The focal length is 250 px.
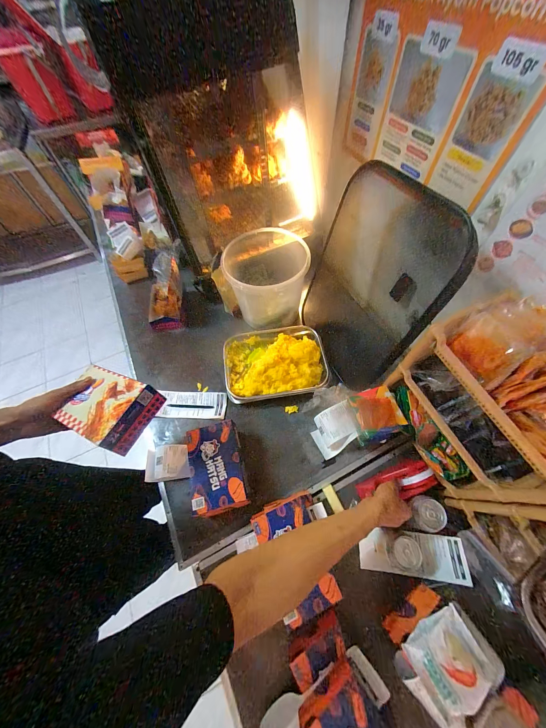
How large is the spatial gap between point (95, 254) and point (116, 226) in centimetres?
151.3

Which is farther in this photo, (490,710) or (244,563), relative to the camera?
(490,710)

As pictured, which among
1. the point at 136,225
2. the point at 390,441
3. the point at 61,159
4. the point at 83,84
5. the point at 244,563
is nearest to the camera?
the point at 244,563

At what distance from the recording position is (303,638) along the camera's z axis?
0.459 metres

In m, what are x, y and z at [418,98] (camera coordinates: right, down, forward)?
(0.280, -0.511, 0.473)

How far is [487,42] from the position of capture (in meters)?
0.349

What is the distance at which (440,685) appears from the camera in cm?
35.5

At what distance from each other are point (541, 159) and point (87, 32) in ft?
3.090

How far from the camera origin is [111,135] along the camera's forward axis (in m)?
1.262

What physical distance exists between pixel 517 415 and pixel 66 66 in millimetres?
2609

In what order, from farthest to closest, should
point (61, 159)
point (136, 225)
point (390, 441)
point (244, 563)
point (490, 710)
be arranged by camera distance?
1. point (61, 159)
2. point (136, 225)
3. point (390, 441)
4. point (490, 710)
5. point (244, 563)

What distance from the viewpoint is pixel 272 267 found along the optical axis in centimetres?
87.6

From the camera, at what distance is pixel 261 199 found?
0.799 m

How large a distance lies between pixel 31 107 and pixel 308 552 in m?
2.848

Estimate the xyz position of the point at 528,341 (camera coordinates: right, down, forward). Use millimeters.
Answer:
(377, -34, 362)

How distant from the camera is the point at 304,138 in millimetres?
654

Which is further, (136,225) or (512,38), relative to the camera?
(136,225)

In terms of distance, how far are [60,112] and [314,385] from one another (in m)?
2.439

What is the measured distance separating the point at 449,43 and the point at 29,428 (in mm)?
956

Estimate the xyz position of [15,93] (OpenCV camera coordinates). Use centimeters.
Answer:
(-168.2, -176.7, 160.7)

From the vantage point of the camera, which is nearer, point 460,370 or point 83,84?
point 460,370

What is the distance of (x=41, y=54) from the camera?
1491mm

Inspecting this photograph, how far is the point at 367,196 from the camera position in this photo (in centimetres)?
63.5
